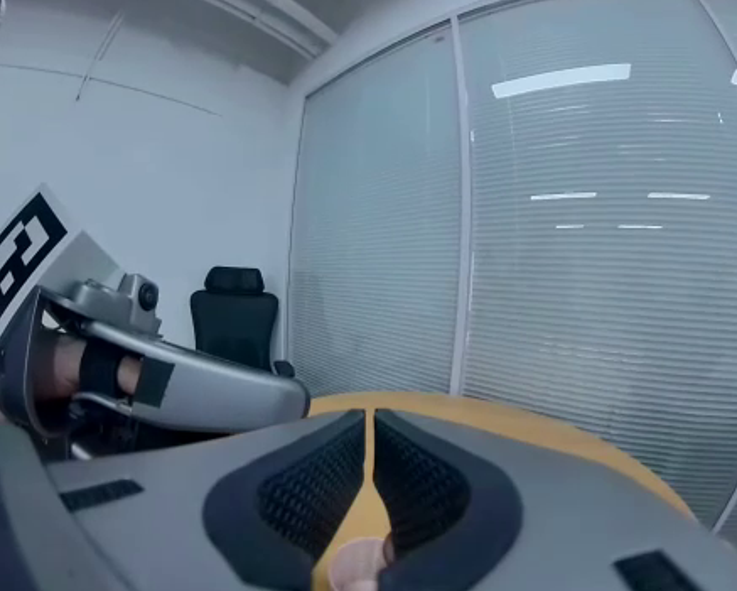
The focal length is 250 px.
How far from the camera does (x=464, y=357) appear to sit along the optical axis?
0.87m

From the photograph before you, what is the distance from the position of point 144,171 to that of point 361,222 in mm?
1267

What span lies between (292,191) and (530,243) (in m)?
1.36

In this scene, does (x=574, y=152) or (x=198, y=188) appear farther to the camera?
(x=198, y=188)

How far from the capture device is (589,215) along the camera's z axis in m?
0.60

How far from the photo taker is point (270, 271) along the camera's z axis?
1627mm

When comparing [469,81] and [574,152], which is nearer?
[574,152]

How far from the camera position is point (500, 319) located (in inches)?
31.22

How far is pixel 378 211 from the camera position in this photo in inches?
43.28

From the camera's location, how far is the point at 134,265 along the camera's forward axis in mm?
1080

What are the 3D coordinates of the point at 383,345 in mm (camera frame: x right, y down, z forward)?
(66, 218, 1099)

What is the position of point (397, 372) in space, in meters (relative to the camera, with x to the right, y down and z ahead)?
(0.122, 0.327, 1.057)

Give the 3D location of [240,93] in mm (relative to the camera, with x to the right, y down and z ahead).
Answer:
(-888, -1383, 1346)

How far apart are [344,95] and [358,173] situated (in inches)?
22.16

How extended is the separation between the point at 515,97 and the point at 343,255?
1002 millimetres

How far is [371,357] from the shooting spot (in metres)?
1.14

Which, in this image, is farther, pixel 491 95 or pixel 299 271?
pixel 299 271

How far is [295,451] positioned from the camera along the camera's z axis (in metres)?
0.07

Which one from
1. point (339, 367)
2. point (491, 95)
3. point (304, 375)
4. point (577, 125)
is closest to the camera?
point (577, 125)

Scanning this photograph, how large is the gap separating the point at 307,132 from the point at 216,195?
70.4 centimetres

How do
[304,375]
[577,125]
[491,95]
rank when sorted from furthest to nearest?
[304,375]
[491,95]
[577,125]

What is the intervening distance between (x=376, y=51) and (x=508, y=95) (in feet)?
2.71

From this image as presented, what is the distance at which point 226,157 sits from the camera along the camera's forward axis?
137.0 centimetres
